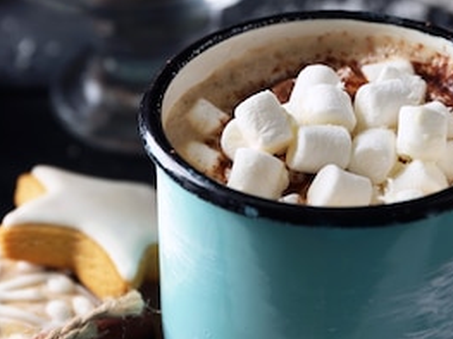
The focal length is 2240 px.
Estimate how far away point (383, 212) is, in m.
0.468
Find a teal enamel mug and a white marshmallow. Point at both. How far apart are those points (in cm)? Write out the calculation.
Teal enamel mug: at (353, 274), depth ≈ 47.4 cm
White marshmallow: at (386, 100), depth ≈ 50.1 cm
Offset in the image plane ≈ 3.7 cm
Depth offset = 50.1 - 47.4 = 2.7 cm
Distance = sqrt(offset in the image plane^2 + depth offset^2) = sqrt(3.7^2 + 2.7^2) = 4.6 cm
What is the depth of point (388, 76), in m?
0.510
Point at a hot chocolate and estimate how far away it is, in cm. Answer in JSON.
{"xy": [341, 128], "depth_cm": 49.3}
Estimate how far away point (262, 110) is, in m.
0.493
